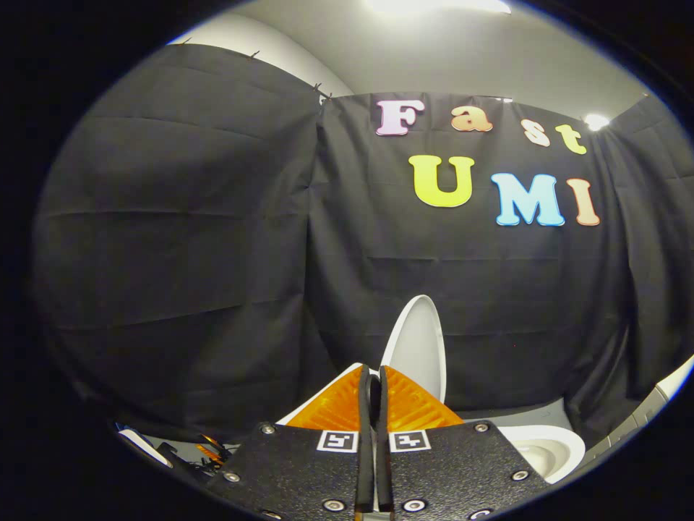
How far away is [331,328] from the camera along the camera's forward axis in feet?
3.59

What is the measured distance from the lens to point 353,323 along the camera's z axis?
3.503 feet

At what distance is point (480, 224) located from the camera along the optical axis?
38.85 inches

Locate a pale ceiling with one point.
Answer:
(444,50)

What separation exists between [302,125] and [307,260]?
820mm

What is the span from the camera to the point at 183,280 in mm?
619

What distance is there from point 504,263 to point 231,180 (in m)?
1.23

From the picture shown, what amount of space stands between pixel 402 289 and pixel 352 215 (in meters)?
0.46

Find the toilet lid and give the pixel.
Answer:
[419,348]

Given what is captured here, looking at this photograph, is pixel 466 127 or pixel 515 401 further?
pixel 466 127

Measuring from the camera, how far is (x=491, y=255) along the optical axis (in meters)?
0.95

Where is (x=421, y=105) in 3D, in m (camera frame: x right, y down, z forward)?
(0.425, -1.148, 1.147)

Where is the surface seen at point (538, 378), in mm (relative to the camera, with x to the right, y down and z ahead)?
(968, 705, 771)

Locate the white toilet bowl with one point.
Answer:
[546,449]

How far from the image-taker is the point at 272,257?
92.5 centimetres

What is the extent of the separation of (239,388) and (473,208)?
1363 mm

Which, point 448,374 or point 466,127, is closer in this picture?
point 448,374

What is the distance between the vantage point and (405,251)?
1.06 m

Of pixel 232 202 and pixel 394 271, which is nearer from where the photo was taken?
pixel 232 202

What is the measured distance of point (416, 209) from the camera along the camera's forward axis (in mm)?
1076
